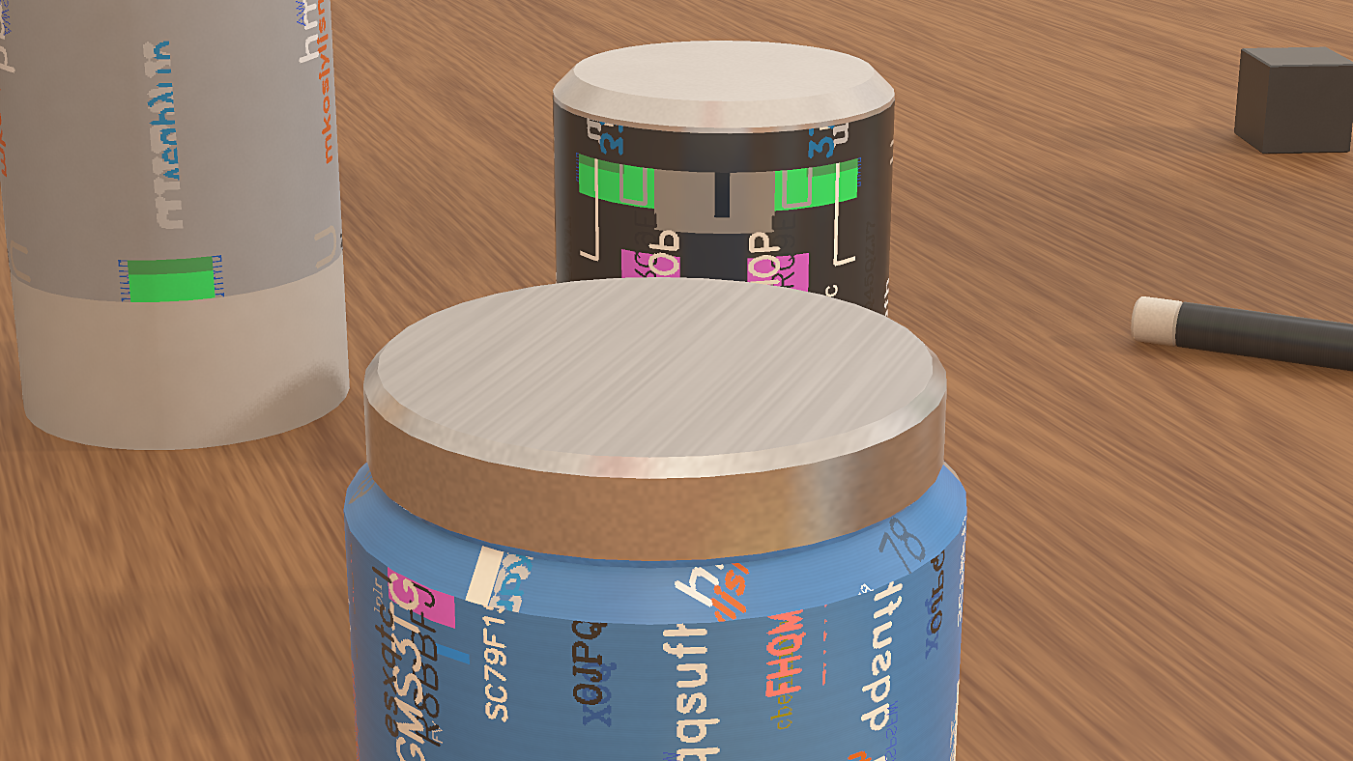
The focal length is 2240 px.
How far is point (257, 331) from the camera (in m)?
0.577
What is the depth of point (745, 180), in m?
0.406
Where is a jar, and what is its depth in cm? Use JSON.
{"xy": [655, 531], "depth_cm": 27.6}
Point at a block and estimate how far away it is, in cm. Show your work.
Location: (1295, 100)
Edge pixels: (1293, 47), (1293, 153)
Size in the image = 153 - 47 = 106 px
True size ~ 4.3 cm
Distance from the camera = focal length * true size / size in the image = 2240 * 4.3 / 106 = 90.9 cm
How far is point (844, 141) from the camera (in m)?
0.412
